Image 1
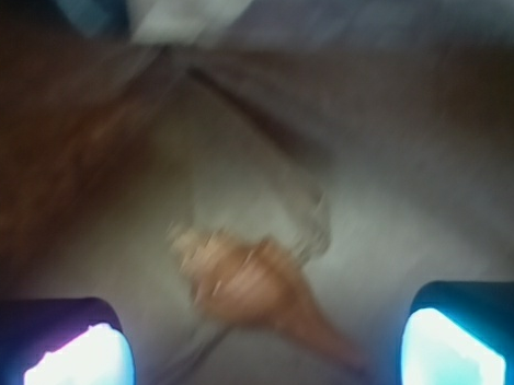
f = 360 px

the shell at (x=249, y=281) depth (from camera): 11.4 cm
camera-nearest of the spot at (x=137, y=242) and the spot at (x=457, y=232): the spot at (x=457, y=232)
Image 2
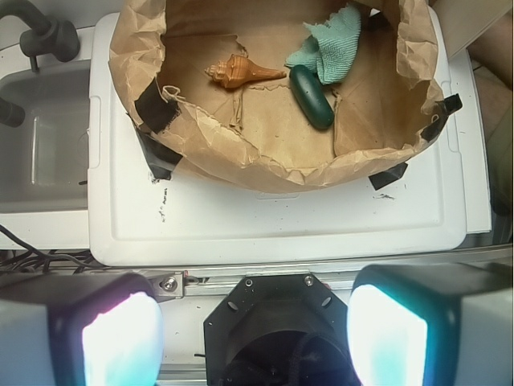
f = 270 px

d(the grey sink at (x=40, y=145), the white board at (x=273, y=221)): 36.2 cm
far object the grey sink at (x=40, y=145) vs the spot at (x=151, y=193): the grey sink at (x=40, y=145)
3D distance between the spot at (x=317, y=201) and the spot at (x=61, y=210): 30.0 cm
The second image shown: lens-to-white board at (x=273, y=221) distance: 28.2 cm
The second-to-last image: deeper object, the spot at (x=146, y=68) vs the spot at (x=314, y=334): the spot at (x=146, y=68)
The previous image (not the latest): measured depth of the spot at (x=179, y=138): 15.6 cm
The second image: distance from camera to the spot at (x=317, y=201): 28.2 cm
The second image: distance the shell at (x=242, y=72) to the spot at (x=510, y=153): 32.3 cm
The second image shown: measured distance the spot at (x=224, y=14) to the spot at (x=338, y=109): 16.4 cm
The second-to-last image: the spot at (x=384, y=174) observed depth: 13.3 cm
